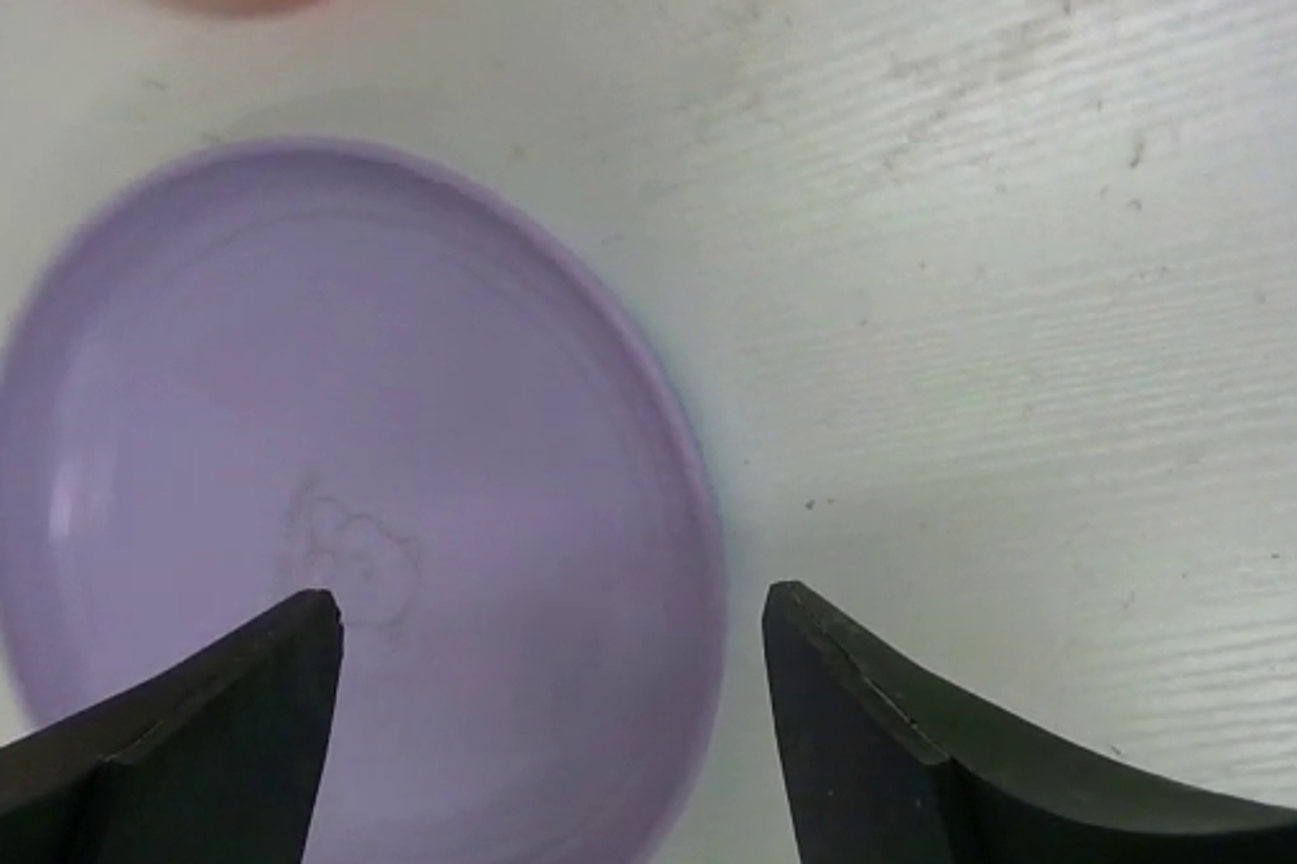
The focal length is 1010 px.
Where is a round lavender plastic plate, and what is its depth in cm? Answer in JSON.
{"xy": [307, 365], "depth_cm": 25.9}
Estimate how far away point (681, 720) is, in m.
0.236
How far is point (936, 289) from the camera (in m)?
0.217
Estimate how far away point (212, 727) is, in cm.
10.0
